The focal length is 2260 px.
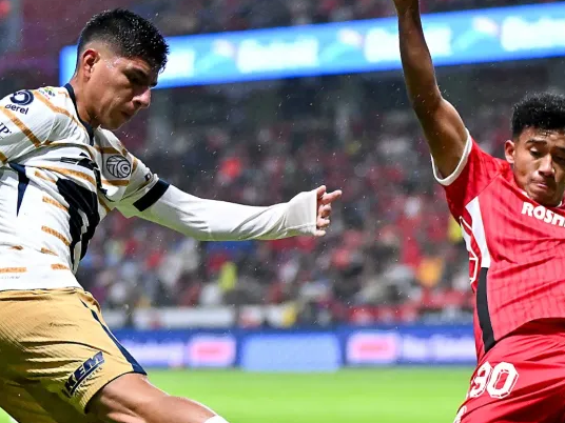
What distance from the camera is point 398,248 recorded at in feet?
129

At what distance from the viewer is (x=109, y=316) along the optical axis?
38403 millimetres

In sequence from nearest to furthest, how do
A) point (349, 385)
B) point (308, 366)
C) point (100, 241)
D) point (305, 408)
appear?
1. point (305, 408)
2. point (349, 385)
3. point (308, 366)
4. point (100, 241)

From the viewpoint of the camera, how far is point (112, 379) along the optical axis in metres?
6.68

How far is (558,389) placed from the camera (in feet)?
23.7

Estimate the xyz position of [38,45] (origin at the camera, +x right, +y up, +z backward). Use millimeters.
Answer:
(-5310, 3613, -49187)

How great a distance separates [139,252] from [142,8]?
5001 mm

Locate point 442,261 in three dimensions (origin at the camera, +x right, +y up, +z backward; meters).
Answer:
(2.67, -0.84, -37.91)

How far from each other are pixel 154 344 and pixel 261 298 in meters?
5.05

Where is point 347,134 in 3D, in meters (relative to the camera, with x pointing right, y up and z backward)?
(1.30, 1.55, -45.30)

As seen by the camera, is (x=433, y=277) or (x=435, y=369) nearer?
(x=435, y=369)

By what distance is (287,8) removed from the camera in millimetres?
44630

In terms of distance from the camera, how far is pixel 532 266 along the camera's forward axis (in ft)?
25.0

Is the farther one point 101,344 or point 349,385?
point 349,385

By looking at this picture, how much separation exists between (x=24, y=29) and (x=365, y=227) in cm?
1165

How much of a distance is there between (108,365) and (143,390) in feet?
0.58

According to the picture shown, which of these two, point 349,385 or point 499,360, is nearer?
point 499,360

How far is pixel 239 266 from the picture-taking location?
40.9 m

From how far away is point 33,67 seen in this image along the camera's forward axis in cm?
4915

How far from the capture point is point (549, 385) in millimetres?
7218

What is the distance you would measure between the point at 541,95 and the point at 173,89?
40.1m

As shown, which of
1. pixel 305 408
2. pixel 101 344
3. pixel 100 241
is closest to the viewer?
pixel 101 344

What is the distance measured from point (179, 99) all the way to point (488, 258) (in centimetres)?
4080
